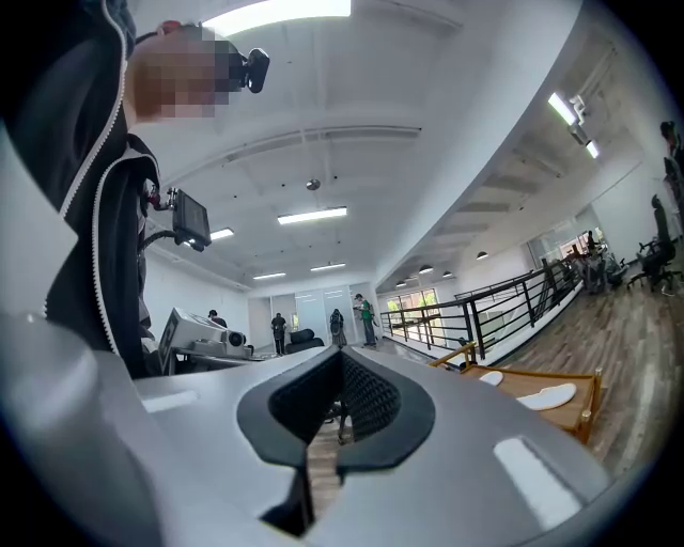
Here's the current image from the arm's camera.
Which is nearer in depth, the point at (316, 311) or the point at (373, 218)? point at (373, 218)
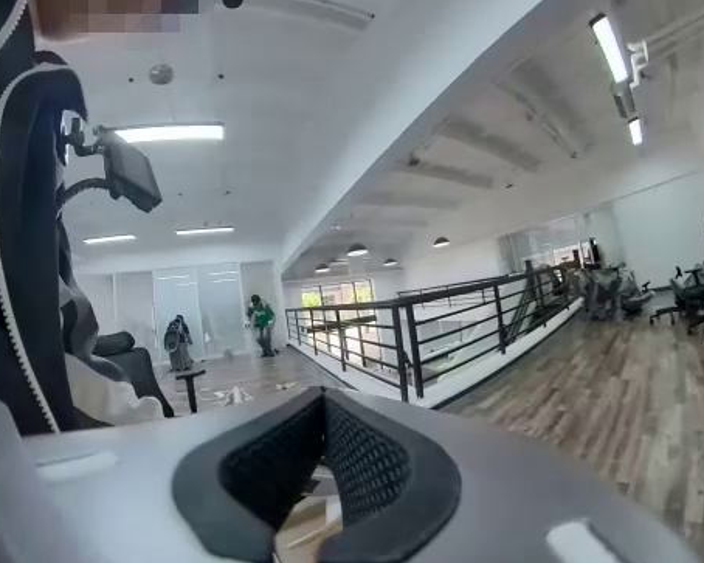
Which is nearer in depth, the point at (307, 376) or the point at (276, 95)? point at (276, 95)
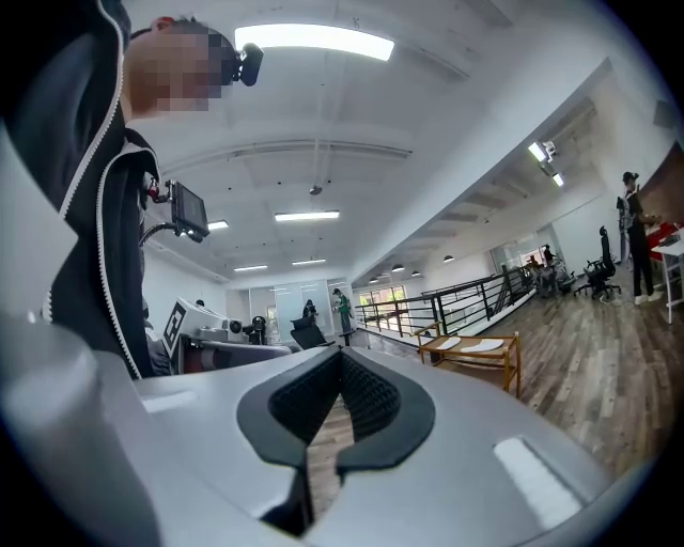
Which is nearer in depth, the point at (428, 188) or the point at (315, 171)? point at (428, 188)
